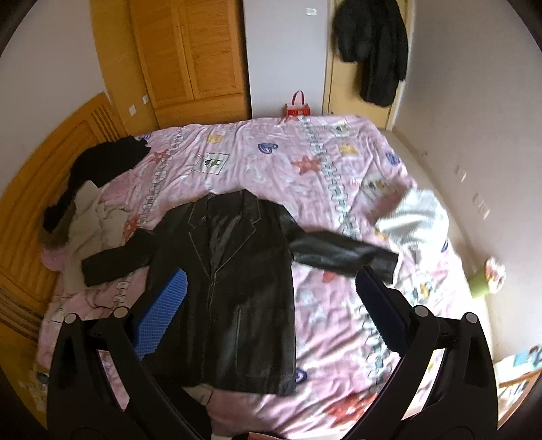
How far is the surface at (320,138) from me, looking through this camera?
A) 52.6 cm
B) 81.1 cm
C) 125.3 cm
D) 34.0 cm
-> C
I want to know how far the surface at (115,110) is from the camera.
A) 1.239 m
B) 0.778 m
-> A
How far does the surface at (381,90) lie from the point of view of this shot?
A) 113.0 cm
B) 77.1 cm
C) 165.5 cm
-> C
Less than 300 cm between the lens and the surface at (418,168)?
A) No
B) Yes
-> B
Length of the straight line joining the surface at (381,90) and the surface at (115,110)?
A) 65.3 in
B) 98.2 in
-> B
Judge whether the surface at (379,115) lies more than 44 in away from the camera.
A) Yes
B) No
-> A
